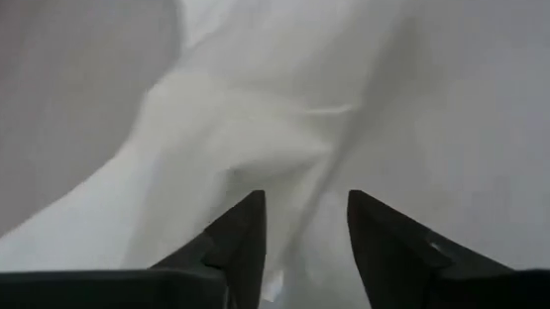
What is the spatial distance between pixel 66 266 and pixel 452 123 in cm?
20.3

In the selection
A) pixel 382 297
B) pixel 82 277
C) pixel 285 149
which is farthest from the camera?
pixel 285 149

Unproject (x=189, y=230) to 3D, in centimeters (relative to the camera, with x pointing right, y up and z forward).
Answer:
(-4.2, -3.7, 15.8)

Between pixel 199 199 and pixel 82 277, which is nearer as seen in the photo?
pixel 82 277

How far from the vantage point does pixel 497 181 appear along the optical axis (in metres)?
0.136

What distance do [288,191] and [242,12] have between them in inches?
4.64

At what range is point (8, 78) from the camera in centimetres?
22.5

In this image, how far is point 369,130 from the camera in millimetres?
160

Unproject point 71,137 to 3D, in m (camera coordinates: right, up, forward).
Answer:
(-0.122, 0.010, 0.192)

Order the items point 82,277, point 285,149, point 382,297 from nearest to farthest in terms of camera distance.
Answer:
point 82,277 → point 382,297 → point 285,149

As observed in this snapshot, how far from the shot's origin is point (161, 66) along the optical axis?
0.662ft

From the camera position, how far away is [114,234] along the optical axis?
0.164m

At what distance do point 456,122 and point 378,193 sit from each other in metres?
0.052

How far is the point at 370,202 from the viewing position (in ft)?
0.308

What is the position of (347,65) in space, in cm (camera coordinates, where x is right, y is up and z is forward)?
(4.0, 4.9, 17.6)

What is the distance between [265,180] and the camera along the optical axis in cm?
15.8

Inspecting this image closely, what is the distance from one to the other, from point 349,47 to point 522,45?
0.086 m

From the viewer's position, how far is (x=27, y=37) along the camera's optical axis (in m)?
0.241

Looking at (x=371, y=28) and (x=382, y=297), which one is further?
(x=371, y=28)

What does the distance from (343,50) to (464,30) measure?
0.065m

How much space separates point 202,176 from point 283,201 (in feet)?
0.147

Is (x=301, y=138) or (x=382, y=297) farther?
(x=301, y=138)

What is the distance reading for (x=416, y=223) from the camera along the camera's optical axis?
79mm
